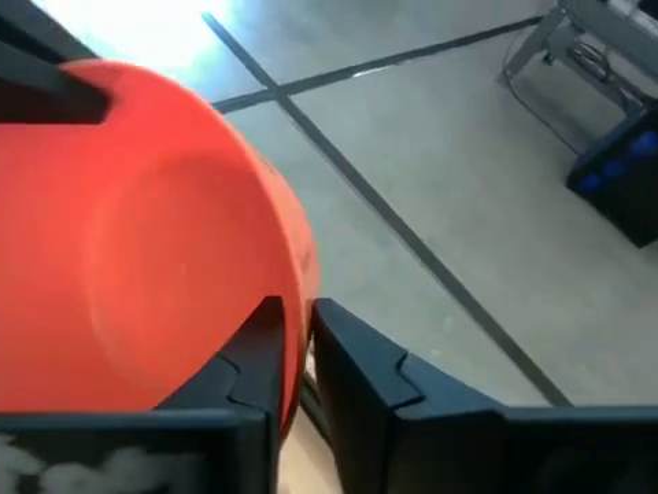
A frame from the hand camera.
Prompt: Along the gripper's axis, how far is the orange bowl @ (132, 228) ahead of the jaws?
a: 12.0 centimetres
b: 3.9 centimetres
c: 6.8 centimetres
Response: b

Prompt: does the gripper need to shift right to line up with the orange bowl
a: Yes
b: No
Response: b

